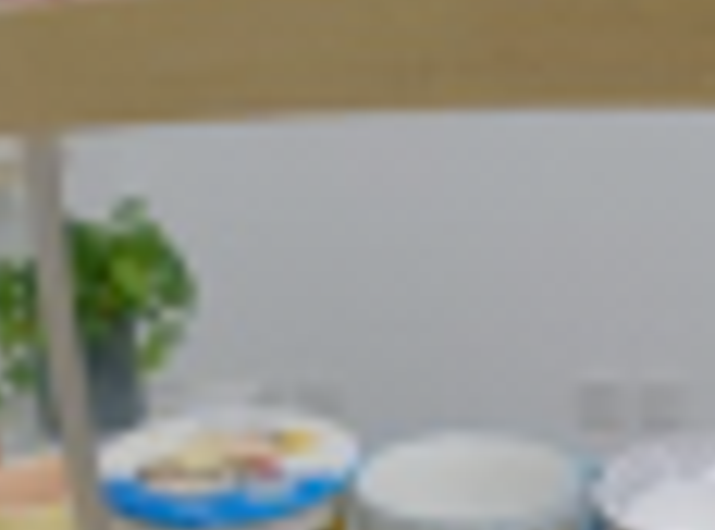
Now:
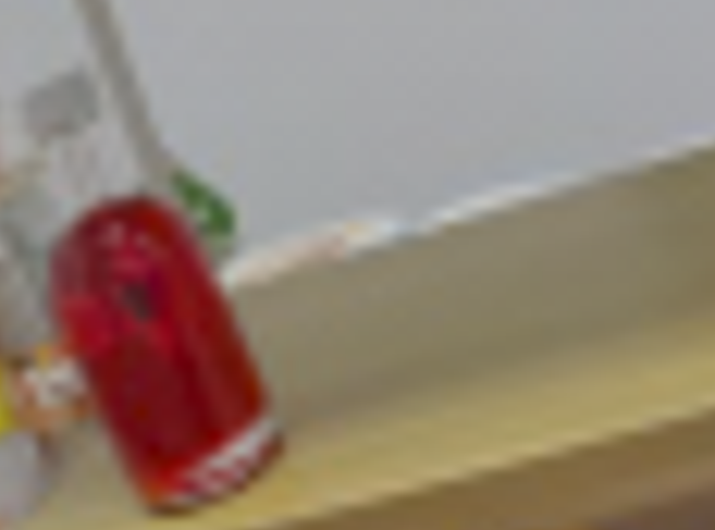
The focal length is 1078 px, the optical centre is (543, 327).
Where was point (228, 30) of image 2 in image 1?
hidden
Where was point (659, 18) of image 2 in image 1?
[681, 205]
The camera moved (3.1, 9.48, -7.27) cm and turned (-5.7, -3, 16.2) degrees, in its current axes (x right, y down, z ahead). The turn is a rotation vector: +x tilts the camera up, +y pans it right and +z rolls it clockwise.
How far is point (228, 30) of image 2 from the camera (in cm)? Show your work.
In image 1: hidden, so can't triangulate
Estimated depth ≈ 197.0 cm
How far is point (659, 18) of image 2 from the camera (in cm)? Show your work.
In image 1: (681, 205)
Lens distortion: too large to triangulate
Estimated depth ≈ 195.9 cm
